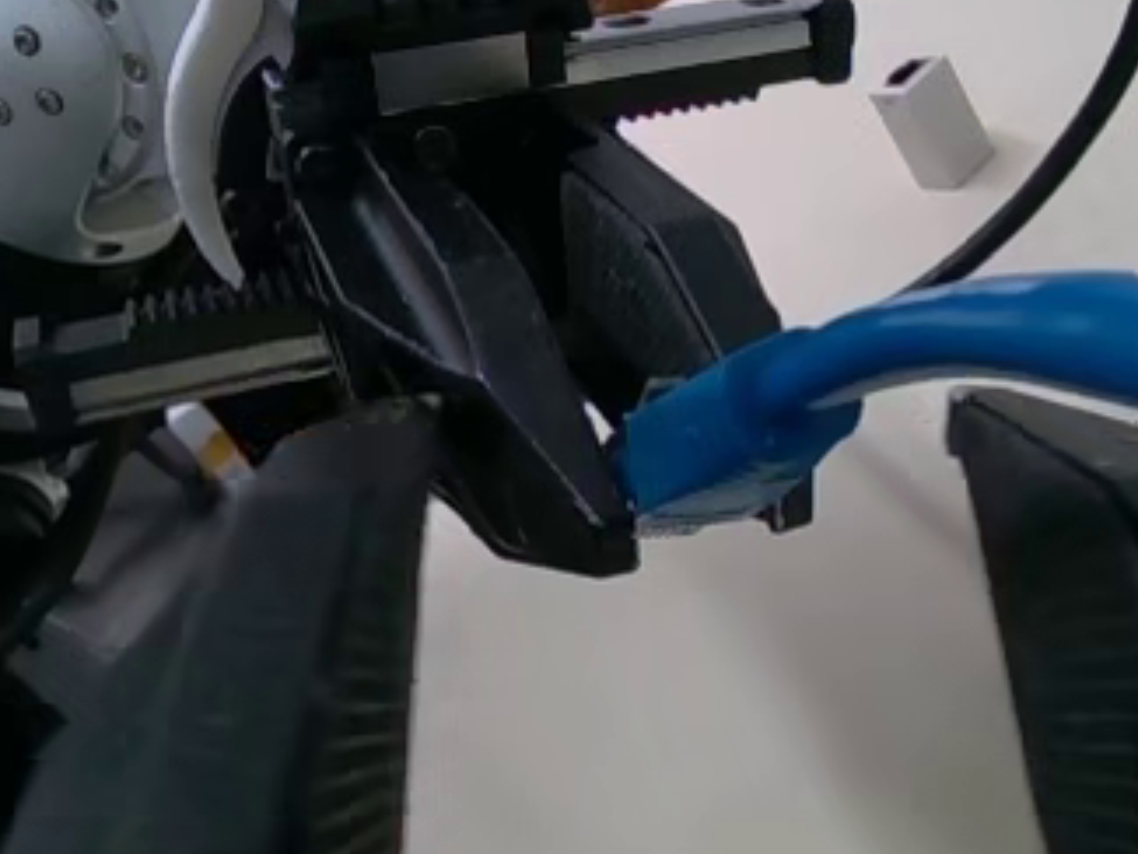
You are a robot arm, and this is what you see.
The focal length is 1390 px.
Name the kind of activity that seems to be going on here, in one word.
manipulation
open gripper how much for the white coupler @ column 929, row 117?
24 millimetres
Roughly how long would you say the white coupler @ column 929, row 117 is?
39 millimetres
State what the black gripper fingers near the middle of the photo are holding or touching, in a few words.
a blue cable's connector end
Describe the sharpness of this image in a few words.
soft and slightly blurry
